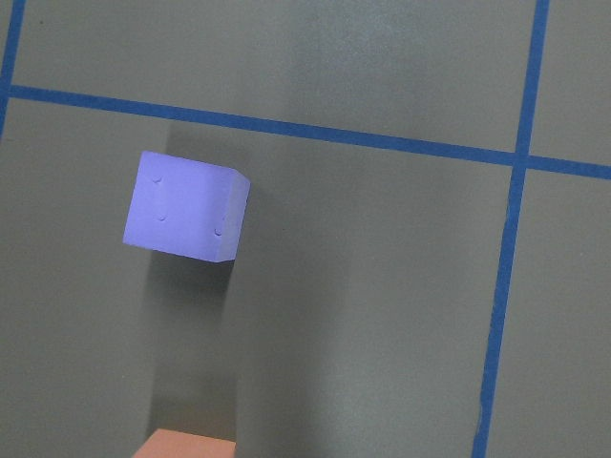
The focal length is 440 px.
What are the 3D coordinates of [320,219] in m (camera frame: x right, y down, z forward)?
(0.011, -0.006, 0.334)

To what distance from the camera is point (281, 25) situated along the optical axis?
33.9cm

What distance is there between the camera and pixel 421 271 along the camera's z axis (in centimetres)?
33.0

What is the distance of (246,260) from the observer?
0.334 m

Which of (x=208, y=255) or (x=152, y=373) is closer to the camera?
(x=208, y=255)

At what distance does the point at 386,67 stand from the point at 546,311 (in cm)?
21.9

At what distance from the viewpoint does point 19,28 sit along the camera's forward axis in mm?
346

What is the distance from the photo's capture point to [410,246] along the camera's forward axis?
1.086 ft

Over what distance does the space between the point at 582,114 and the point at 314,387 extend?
0.288 meters

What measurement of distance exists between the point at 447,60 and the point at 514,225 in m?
0.135

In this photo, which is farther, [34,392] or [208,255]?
[34,392]

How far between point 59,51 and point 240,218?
19.6 cm

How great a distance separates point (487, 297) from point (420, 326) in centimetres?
5.4

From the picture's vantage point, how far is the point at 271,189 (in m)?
0.336

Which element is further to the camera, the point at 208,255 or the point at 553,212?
the point at 553,212

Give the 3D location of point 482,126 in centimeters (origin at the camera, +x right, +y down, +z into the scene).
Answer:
(13.3, -7.6, 33.2)

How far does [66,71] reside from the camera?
343 millimetres

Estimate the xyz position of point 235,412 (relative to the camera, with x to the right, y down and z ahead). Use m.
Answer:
(-0.053, 0.139, 0.331)

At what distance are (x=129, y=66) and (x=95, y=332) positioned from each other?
20.7cm

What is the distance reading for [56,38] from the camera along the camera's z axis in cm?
34.4

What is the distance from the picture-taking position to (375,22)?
33.7cm
